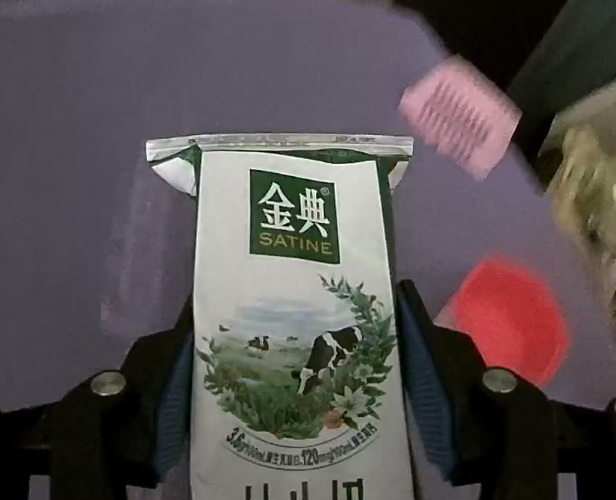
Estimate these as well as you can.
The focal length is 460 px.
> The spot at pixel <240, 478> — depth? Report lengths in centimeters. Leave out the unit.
8.7
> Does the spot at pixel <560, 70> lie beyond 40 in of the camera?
Nope.
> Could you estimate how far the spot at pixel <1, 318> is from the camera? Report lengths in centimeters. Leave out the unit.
16.5
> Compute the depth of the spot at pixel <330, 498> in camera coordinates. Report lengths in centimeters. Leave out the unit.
8.7
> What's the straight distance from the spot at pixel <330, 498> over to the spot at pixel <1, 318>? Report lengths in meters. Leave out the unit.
0.158
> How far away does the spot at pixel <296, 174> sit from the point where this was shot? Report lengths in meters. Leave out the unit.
0.125
